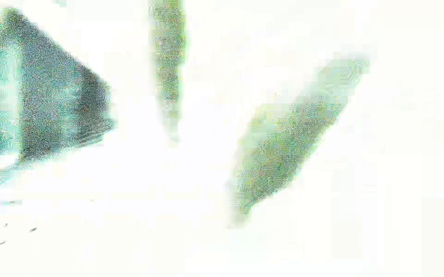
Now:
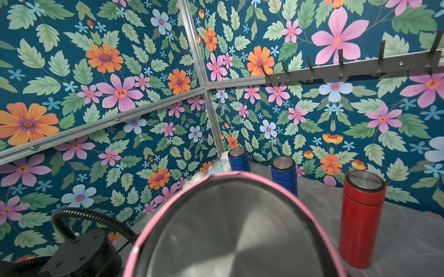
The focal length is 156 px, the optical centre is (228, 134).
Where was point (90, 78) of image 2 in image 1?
out of view
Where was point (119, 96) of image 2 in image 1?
out of view
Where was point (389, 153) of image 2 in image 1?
out of view
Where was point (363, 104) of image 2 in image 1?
out of view
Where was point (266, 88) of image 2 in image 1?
out of view
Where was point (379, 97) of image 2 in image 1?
out of view
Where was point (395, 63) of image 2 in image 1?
out of view
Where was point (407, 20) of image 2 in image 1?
out of view
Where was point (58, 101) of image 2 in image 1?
out of view
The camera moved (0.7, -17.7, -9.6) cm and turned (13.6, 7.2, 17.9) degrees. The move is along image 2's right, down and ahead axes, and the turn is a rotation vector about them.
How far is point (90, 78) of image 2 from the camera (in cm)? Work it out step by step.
Same point in image 1: out of view, so can't triangulate
Estimated depth: about 51.5 cm
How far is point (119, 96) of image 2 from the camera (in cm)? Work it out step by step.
Same point in image 1: out of view, so can't triangulate
Estimated depth: about 58.2 cm
